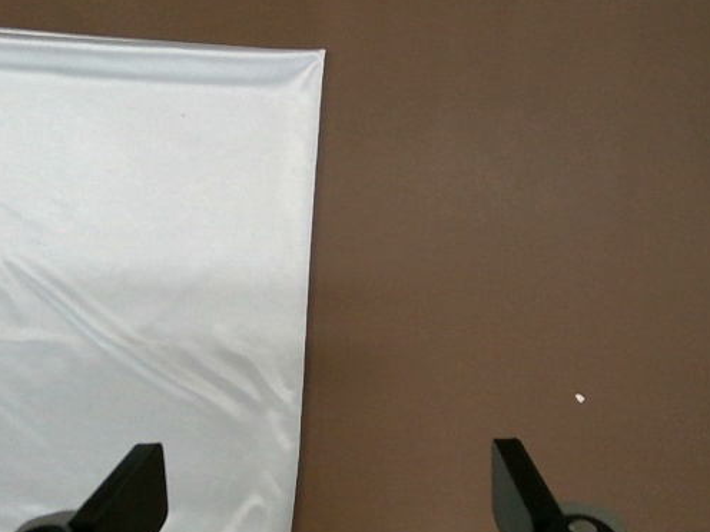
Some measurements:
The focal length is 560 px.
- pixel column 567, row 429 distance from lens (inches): 21.3
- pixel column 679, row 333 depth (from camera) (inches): 20.9
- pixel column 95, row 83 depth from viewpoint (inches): 20.5
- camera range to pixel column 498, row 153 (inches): 20.4
